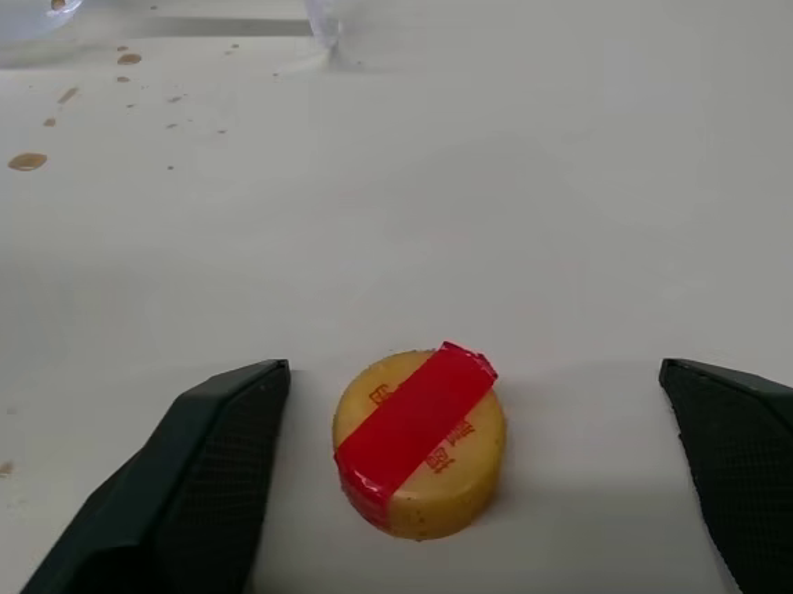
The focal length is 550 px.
The red label strip at (404,430), length end to end? Report lengths in millimeters. No need to be exact.

30

